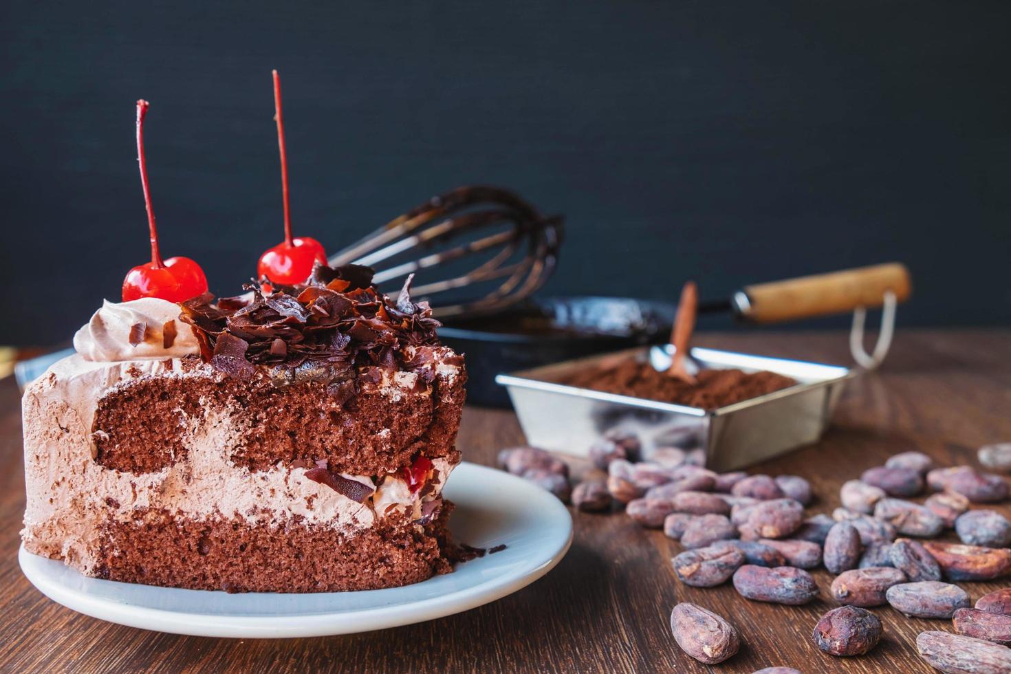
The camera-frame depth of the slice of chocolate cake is 0.39 metres.
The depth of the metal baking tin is 0.50 metres.
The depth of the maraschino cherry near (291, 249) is 0.44 metres.
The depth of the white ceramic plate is 0.36 metres.
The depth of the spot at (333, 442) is 0.39 metres.
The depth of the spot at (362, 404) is 0.39 metres.
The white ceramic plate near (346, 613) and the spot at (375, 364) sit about 0.07 metres from each other.
